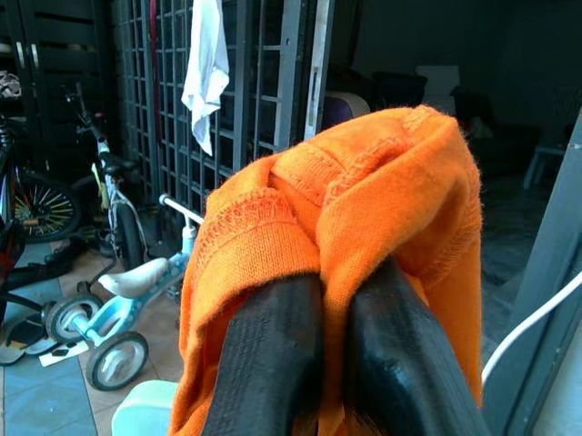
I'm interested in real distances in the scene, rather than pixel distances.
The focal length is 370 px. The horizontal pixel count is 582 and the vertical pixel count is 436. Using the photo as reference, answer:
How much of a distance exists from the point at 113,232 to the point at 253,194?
155.1 cm

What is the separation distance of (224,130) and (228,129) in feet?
0.063

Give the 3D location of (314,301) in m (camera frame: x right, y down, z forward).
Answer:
(0.004, 0.015, 0.065)

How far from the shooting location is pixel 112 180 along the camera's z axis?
5.174ft

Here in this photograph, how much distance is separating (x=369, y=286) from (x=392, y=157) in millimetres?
29

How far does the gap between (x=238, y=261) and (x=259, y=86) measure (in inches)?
44.62

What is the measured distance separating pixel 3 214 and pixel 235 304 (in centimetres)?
167.0

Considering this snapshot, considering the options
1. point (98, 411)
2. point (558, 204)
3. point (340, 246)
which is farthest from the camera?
point (98, 411)

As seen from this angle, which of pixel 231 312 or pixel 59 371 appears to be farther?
pixel 59 371

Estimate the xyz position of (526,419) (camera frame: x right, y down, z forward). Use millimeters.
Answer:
(398, 348, 623)

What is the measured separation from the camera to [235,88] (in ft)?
3.812

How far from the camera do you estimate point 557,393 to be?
2.019 ft

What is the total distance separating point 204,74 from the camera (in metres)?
1.090

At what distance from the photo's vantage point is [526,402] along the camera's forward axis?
2.031 ft

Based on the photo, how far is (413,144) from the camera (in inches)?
3.17

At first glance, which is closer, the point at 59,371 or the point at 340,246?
the point at 340,246

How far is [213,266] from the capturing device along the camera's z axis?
0.247ft

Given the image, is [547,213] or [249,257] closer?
[249,257]

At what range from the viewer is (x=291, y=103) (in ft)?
3.521

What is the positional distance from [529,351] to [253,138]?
3.006 ft

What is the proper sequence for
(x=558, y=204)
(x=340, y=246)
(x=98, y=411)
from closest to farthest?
(x=340, y=246)
(x=558, y=204)
(x=98, y=411)

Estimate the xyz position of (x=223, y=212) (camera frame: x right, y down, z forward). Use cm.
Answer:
(-1.5, 0.0, 7.9)

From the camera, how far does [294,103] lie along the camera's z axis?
108.0 cm
